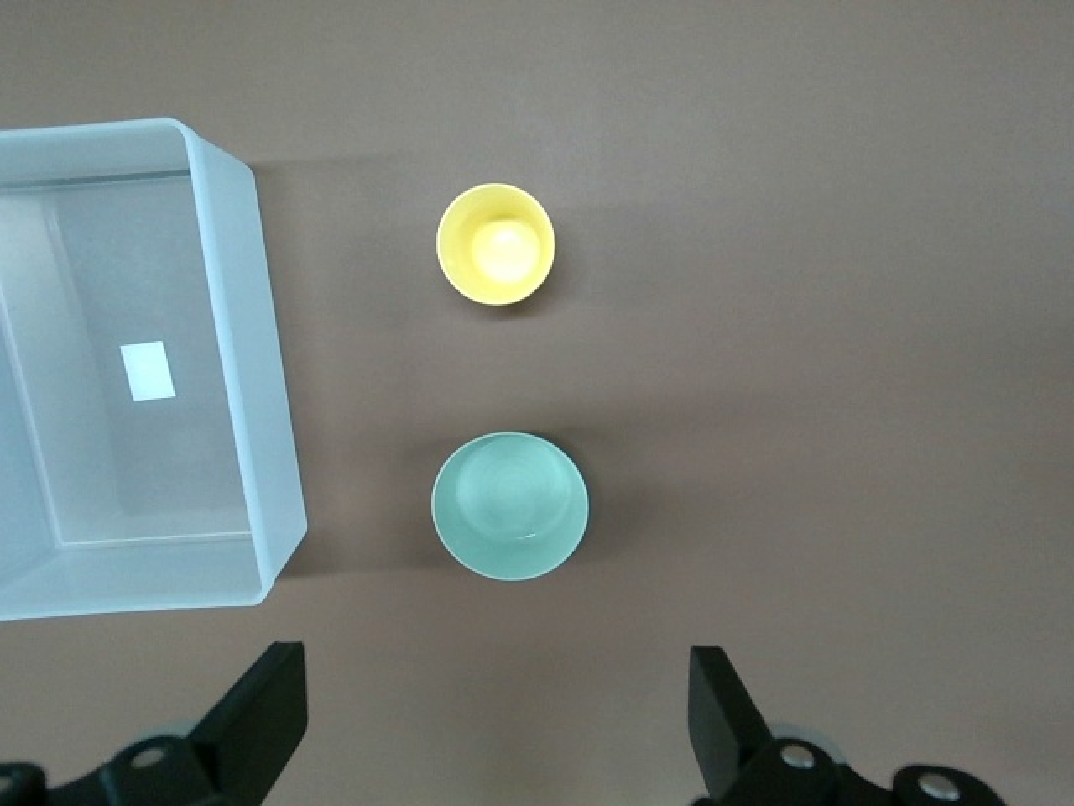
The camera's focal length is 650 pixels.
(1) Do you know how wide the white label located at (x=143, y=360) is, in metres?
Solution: 0.035 metres
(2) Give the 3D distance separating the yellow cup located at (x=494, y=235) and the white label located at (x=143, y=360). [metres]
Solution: Somewhere around 0.301 metres.
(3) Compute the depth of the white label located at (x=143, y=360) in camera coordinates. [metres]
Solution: Roughly 0.520 metres.
